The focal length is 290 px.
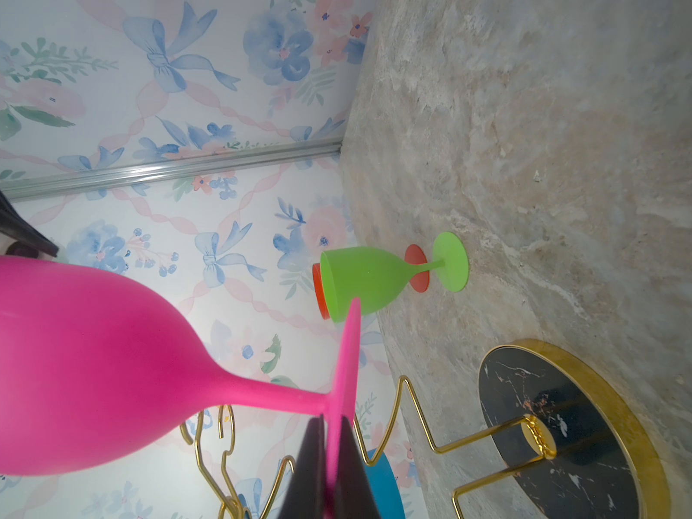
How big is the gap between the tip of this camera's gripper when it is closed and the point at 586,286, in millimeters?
229

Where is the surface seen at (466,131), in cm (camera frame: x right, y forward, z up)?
(12.6, 31.7, 12.6)

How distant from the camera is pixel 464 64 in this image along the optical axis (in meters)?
0.30

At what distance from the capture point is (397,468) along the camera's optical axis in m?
0.66

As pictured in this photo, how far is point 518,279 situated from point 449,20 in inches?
10.09

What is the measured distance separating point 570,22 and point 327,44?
1.561 ft

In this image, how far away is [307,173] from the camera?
2.716 feet

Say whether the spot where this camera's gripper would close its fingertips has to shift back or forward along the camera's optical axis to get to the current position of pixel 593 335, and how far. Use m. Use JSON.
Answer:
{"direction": "forward", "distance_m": 0.135}

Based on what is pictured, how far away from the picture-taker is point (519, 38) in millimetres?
244

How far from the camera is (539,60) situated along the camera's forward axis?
0.23 m

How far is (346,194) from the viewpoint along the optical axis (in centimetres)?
78.4

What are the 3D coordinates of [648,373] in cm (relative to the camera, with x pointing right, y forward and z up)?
(19.5, 20.0, -6.9)

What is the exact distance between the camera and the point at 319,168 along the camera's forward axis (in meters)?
0.84

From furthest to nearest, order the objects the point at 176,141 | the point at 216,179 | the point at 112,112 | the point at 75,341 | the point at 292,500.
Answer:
the point at 216,179
the point at 176,141
the point at 112,112
the point at 75,341
the point at 292,500

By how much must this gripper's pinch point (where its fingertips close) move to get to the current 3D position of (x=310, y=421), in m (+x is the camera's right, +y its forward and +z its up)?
(-0.005, -0.006, 0.005)

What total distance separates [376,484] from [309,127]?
72.6 cm

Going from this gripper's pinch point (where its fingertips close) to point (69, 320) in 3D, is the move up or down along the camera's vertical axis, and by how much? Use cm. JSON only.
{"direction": "up", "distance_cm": 3.4}

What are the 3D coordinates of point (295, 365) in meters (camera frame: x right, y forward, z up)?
(-0.125, 0.691, -0.240)

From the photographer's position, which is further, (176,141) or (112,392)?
(176,141)

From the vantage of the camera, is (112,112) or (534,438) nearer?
(534,438)

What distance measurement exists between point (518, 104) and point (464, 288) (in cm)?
19.2

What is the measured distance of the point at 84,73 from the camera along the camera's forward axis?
489mm

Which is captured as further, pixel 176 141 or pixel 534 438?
pixel 176 141

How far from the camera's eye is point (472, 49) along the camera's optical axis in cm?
29.0

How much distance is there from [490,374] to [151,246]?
0.77 m

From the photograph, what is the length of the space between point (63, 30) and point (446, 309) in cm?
69.8

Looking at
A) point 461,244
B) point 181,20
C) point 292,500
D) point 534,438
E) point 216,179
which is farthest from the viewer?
point 216,179
